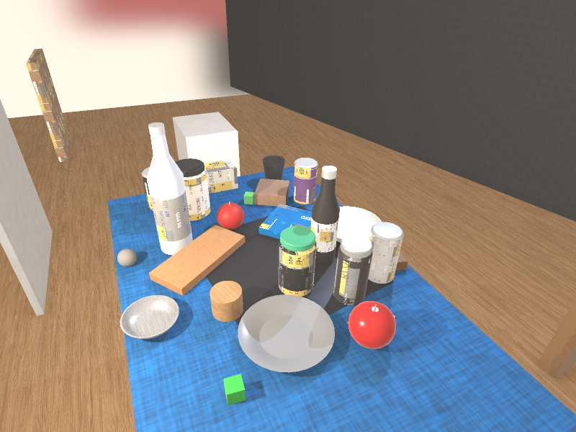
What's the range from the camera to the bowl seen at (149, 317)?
71.2 centimetres
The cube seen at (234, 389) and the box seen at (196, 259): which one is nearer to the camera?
the cube
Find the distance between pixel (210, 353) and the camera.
65.3 centimetres
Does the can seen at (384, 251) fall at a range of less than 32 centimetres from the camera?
no
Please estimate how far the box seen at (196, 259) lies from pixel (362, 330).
39.7 centimetres
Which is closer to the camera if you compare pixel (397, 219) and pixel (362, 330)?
pixel (362, 330)
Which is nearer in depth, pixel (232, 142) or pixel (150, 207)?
pixel (150, 207)
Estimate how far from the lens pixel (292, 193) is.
113.7 centimetres
